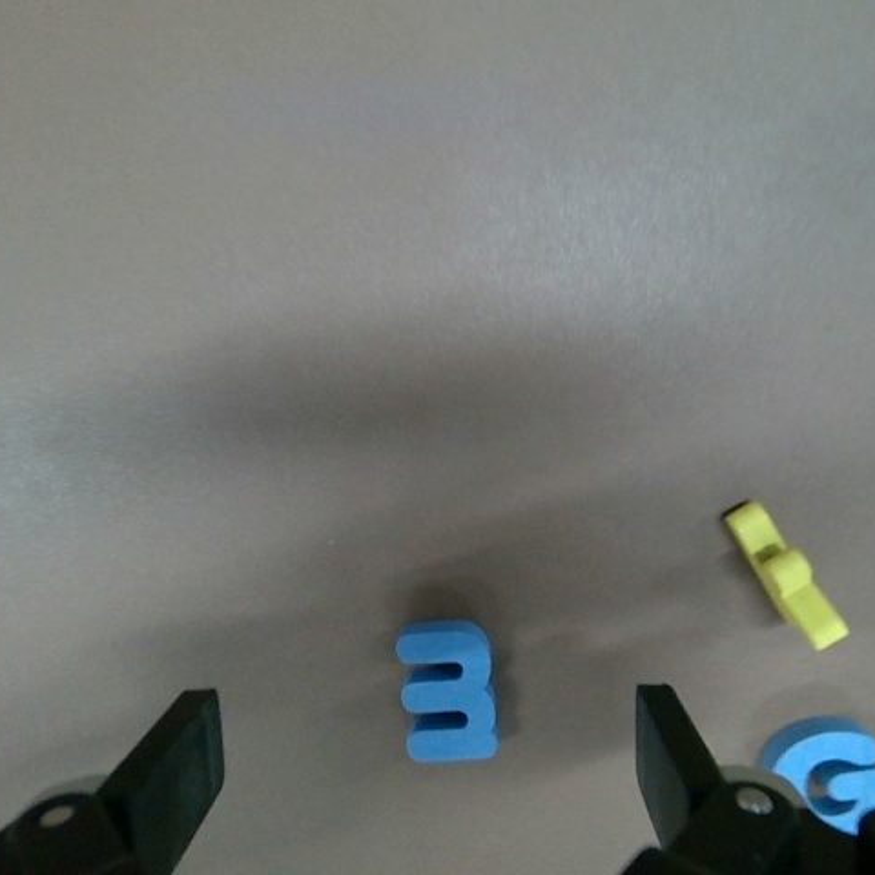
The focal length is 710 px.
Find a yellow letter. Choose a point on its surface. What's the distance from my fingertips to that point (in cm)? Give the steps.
Where the fingertips would meet: at (429, 697), depth ~ 16.4 cm
Yellow letter: at (786, 576), depth ~ 16.4 cm
Ahead = object depth - fingertip depth = 16.4 - 16.4 = 0.0 cm
Right of the fingertips ~ 8.3 cm
Down from the fingertips ~ -2.8 cm
Distance = sqrt(ahead**2 + right**2 + down**2) = sqrt(0.0**2 + 8.3**2 + (-2.8)**2) = 8.8 cm
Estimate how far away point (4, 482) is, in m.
0.182
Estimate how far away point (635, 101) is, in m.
0.162
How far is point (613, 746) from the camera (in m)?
0.189
